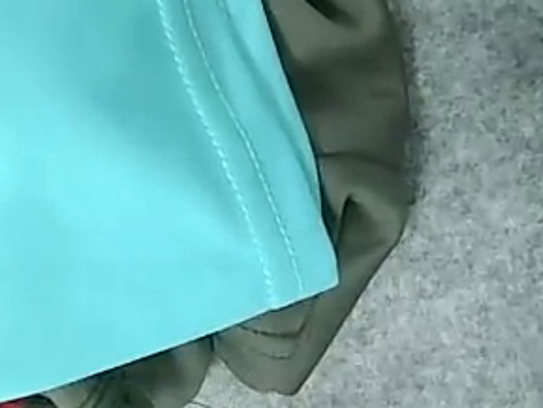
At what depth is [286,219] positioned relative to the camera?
18.9cm

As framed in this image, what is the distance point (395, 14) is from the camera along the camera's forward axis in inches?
8.73

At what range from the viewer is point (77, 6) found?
176 mm

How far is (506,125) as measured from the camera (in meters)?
0.221

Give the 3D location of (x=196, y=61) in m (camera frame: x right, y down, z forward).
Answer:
(-0.016, -0.030, 0.187)

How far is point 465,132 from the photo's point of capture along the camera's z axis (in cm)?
22.3

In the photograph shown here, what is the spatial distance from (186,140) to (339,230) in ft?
0.152

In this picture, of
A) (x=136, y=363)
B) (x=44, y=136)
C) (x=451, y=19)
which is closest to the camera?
(x=44, y=136)

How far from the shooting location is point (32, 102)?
170mm

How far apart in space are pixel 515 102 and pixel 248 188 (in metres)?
0.080

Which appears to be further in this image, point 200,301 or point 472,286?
point 472,286

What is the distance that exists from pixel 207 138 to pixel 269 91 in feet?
0.066

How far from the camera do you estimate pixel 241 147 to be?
188 mm

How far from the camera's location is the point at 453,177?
0.224 metres

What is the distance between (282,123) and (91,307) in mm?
59

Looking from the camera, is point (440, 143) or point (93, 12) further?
point (440, 143)

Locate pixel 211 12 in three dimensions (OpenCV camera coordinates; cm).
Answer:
(-1.3, -4.1, 19.1)

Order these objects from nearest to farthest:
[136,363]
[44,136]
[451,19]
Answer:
[44,136], [136,363], [451,19]

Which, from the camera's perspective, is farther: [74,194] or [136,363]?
[136,363]

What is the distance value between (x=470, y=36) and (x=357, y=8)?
1.26 inches

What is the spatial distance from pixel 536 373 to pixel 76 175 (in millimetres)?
135

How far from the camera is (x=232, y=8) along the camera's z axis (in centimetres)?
19.5

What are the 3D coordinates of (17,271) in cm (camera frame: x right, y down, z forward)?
(-4.9, 1.3, 17.1)
